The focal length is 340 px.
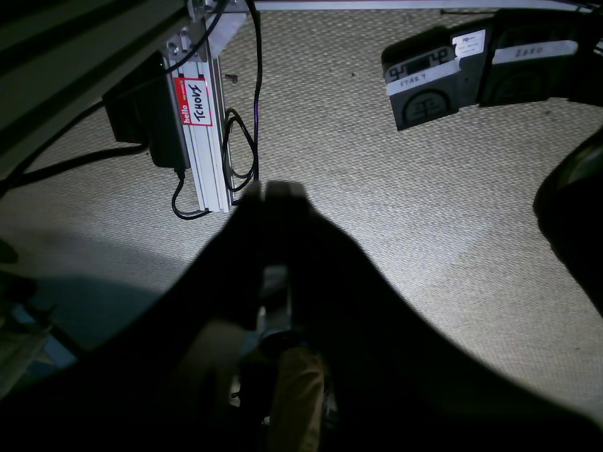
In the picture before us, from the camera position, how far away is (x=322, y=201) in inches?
28.59

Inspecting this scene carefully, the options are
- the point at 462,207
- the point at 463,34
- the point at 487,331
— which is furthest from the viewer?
the point at 487,331

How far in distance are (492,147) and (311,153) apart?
324 millimetres

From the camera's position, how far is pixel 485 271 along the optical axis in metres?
0.84

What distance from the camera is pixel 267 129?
2.060 ft

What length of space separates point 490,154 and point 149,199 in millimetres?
722

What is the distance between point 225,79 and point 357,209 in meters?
0.36

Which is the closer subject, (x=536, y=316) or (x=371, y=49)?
(x=371, y=49)

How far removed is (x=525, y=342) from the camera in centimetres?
101.5

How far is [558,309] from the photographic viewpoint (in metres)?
0.92

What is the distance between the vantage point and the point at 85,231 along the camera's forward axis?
2.850 feet

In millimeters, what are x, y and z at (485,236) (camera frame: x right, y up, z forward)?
(398, -24, 770)

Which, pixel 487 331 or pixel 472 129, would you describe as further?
pixel 487 331

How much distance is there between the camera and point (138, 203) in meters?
0.80

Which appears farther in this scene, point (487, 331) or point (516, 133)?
point (487, 331)

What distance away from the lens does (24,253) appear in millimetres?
932

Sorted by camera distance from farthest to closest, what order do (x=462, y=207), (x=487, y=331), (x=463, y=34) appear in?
(x=487, y=331)
(x=462, y=207)
(x=463, y=34)

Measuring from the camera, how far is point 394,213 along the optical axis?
73.8 cm

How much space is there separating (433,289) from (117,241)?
0.83 meters

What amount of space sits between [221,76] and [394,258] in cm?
54.2

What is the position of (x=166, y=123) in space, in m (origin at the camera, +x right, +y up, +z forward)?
(-0.226, 0.171, 0.562)

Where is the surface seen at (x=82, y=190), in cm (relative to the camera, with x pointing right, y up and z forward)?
(-51.9, 8.4, 78.6)

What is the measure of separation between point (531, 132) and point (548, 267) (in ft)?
1.23
